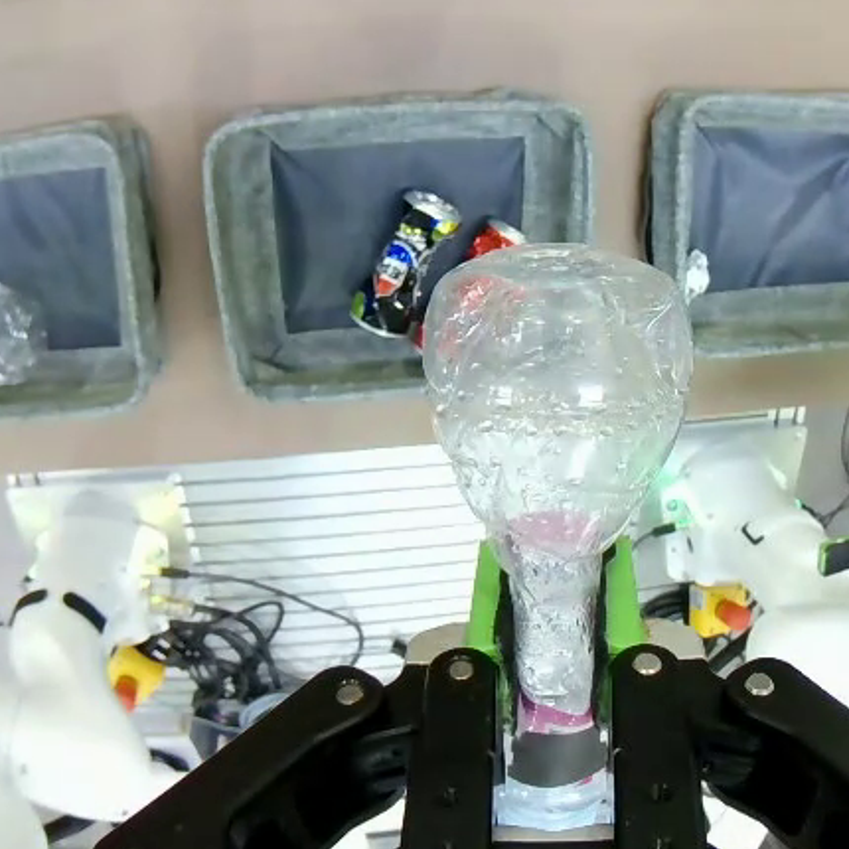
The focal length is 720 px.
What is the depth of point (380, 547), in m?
0.887
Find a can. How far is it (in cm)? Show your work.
Location: (384, 305)
Edge pixels: (373, 330), (439, 195)
Span in pixels = √((439 - 373)² + (330 - 195)²) = 150 px
True span ≈ 11.9 cm
Depth = focal length × true span / span in pixels = 720 × 11.9 / 150 = 57.1 cm
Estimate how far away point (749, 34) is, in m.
0.564
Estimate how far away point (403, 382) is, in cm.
57.2
